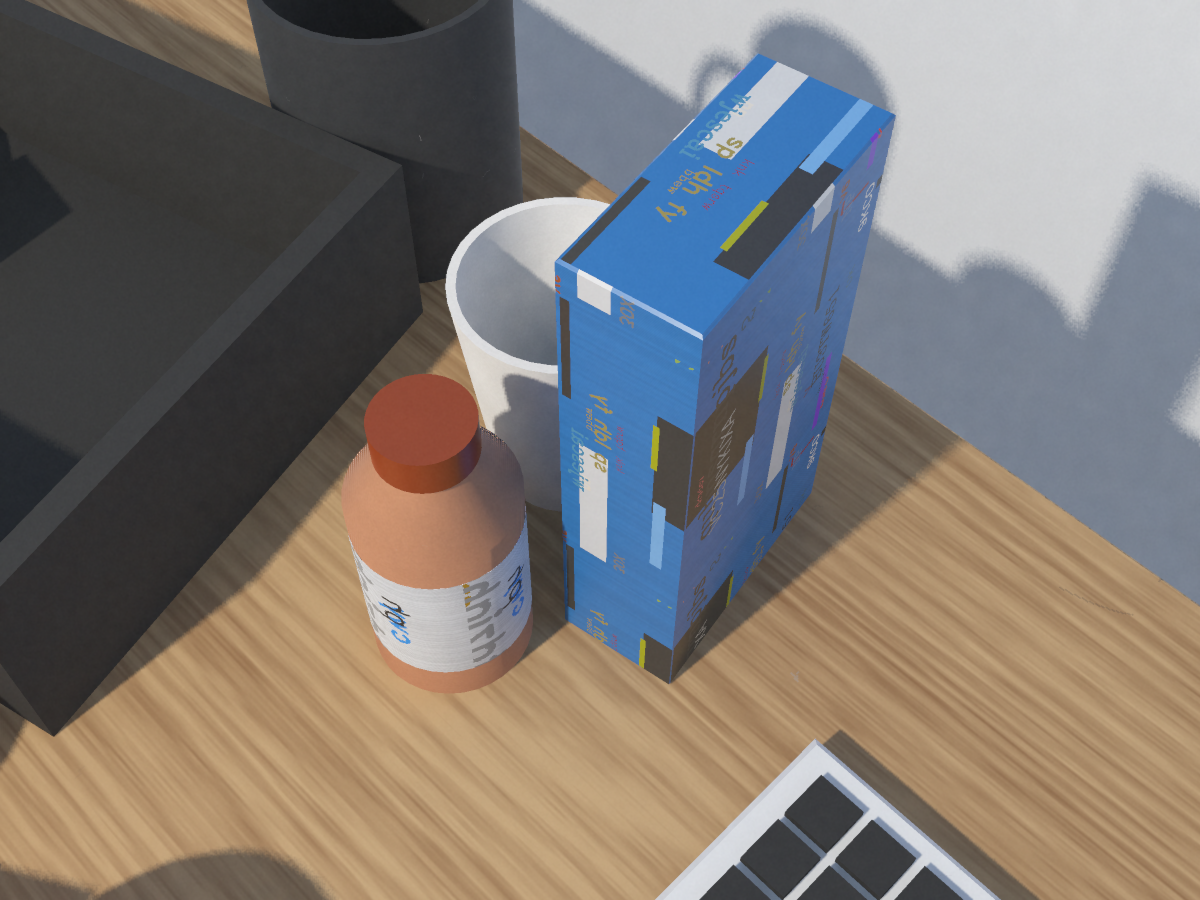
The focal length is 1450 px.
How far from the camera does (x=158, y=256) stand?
55.7 centimetres

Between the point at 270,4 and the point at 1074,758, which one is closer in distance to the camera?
the point at 1074,758

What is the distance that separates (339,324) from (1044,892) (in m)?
0.286

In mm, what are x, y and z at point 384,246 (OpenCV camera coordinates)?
(-74, -70, 498)

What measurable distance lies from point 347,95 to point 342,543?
149mm

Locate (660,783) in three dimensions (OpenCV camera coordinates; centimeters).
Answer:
(1.8, 10.1, 43.8)

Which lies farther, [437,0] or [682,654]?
[437,0]

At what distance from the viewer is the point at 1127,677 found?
0.459 meters

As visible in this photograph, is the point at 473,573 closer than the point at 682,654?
Yes

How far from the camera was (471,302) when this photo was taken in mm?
454

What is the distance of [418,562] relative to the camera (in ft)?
1.285

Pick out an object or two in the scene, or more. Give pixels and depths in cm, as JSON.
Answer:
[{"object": "box", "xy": [708, 354], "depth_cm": 32.6}]

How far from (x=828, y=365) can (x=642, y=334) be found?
11.4 cm

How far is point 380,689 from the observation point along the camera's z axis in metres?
0.456

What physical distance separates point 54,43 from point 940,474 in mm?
353

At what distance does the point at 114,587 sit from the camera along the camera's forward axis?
1.444 ft

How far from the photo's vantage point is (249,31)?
639mm

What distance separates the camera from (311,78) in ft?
1.567
